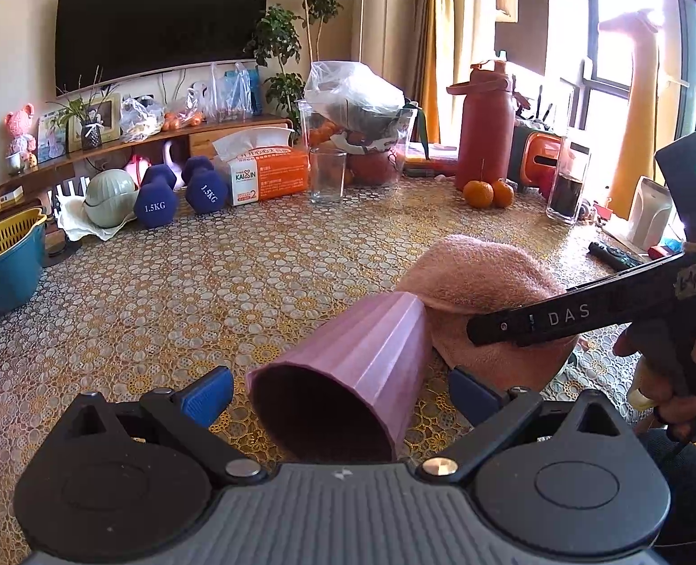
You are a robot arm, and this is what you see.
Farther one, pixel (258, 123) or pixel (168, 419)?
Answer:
Pixel (258, 123).
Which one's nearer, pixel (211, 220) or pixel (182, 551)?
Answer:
Pixel (182, 551) is nearer.
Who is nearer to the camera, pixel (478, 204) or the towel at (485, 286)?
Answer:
It looks like the towel at (485, 286) is nearer.
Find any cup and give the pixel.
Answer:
(346, 371)
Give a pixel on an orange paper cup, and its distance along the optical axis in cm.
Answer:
There isn't an orange paper cup in this view.
